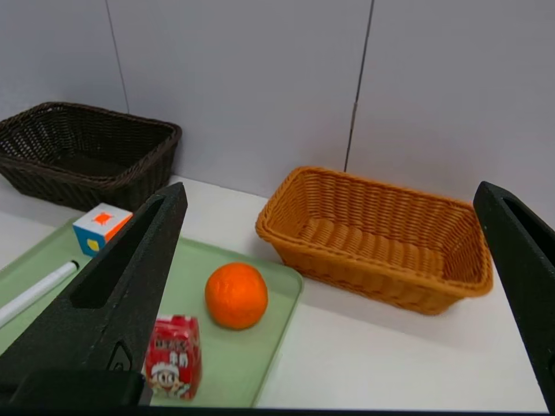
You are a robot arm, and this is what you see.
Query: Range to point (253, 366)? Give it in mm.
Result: Along the camera's viewing axis, point (253, 366) is 411 mm out.
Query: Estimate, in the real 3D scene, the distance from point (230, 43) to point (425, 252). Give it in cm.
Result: Point (230, 43) and point (425, 252) are 42.0 cm apart.
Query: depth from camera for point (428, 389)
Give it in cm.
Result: The range from the camera to point (428, 389) is 39.4 cm.
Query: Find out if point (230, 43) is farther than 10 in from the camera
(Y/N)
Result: Y
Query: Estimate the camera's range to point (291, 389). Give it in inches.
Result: Point (291, 389) appears at a camera distance of 15.5 in.
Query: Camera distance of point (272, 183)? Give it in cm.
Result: The range from the camera to point (272, 183) is 65.2 cm.
